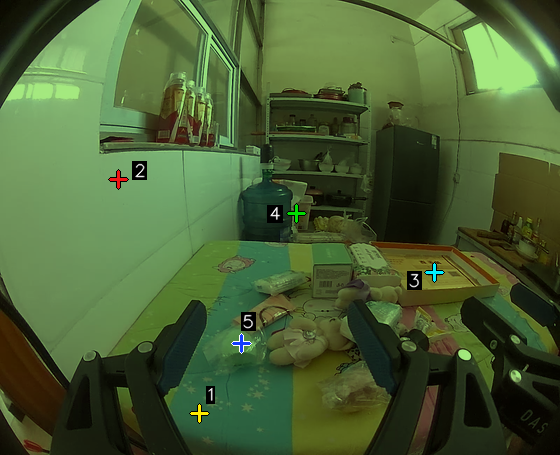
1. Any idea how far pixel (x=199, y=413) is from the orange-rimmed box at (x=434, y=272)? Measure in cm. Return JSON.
{"result_cm": 52.5}
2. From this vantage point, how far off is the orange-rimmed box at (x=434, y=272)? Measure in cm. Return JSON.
{"result_cm": 40.7}
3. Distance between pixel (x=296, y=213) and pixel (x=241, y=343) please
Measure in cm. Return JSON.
{"result_cm": 133.5}
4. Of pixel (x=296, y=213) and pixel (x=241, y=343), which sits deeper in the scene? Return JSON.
{"result": "pixel (x=296, y=213)"}
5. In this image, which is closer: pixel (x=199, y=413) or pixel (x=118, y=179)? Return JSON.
{"result": "pixel (x=199, y=413)"}
